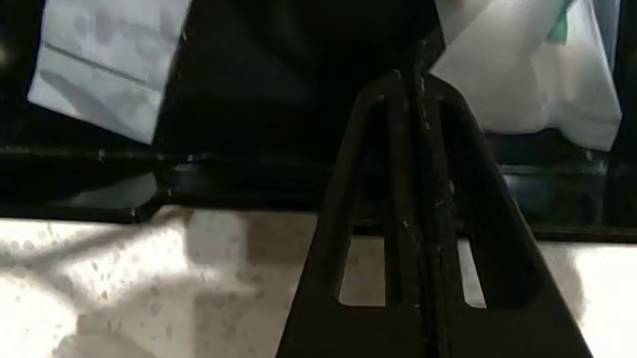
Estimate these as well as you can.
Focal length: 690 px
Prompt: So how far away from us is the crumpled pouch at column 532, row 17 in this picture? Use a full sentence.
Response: From the lens, the crumpled pouch at column 532, row 17 is about 156mm away.

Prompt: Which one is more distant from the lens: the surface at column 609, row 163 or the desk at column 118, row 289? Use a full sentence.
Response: Out of the surface at column 609, row 163 and the desk at column 118, row 289, the one further from the camera is the desk at column 118, row 289.

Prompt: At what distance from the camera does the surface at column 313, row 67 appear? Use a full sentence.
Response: Judging by eye, the surface at column 313, row 67 is 194mm from the camera.

